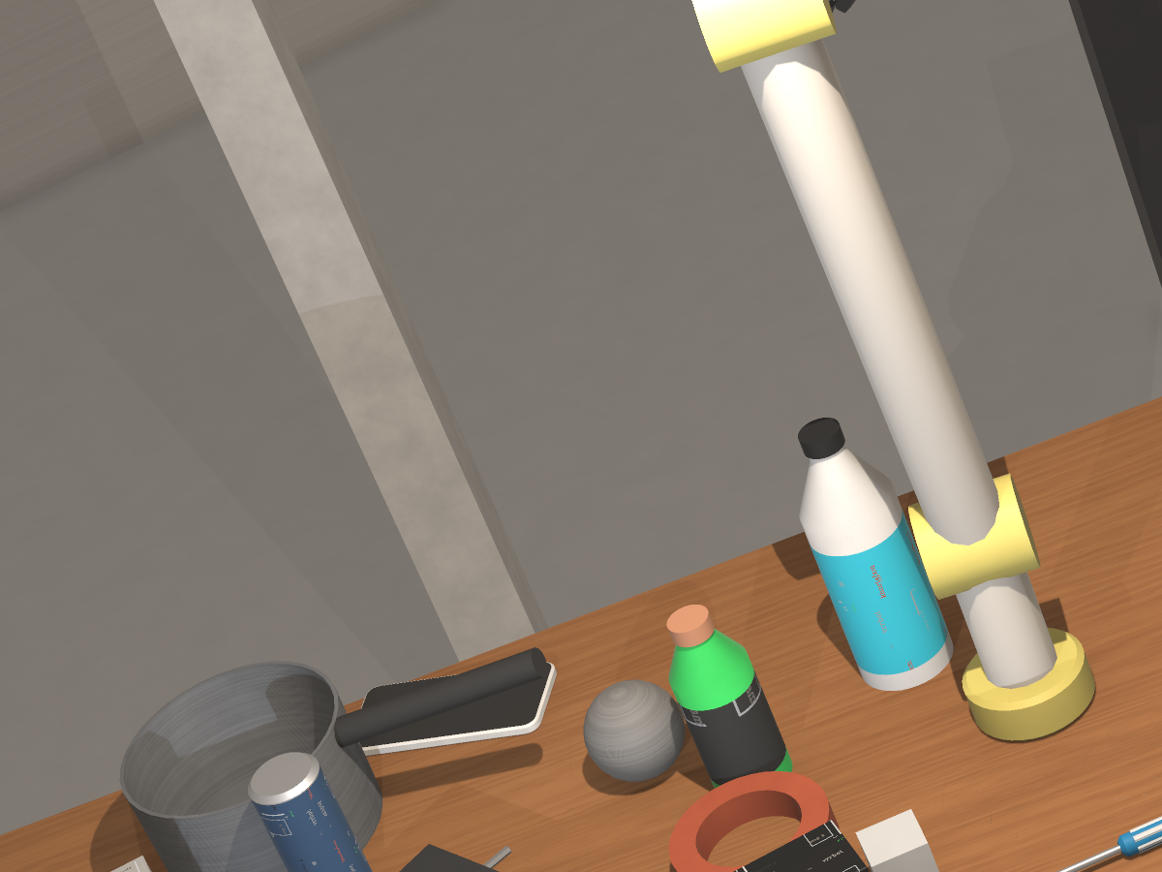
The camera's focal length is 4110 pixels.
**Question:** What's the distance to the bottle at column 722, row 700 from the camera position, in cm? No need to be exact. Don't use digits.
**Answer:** Two hundred eighty centimetres.

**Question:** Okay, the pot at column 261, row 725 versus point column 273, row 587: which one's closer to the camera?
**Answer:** The pot at column 261, row 725.

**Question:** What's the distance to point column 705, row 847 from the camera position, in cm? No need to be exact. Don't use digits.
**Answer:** Two hundred eighty-one centimetres.

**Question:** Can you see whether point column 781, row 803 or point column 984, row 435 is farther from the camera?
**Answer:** Point column 984, row 435.

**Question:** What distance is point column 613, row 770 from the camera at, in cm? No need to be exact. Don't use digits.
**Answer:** Two hundred eighty-eight centimetres.

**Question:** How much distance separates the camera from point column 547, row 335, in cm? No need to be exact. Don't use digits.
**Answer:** Five hundred thirty-one centimetres.

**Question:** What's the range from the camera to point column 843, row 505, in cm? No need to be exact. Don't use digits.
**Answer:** Two hundred eighty-two centimetres.

